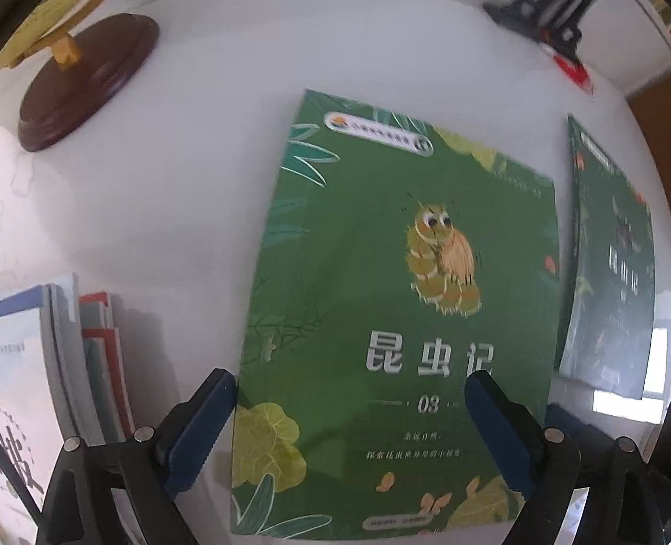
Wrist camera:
Given 0.05 m, is the green book near <400, 314> nearer the camera than that?
No

Camera-to-white table near <199, 172> range in metres?
0.128 m

Between the spot at pixel <219, 179> and the spot at pixel <330, 434>, which is nearer the lens?
The spot at pixel <330, 434>

Guess how far the spot at pixel <291, 334> is from the lens. I need it in metres.
0.108 m

From this vantage point, how far off is the spot at pixel <417, 52> in metres?
0.159 m

camera-to-spot at pixel <338, 95> minus camera-to-spot at pixel <250, 479> in metres?
0.050 m

Taking depth into account, what's the distance between the white table near <199, 172> and the green book near <400, 314> in metres?
0.115 m

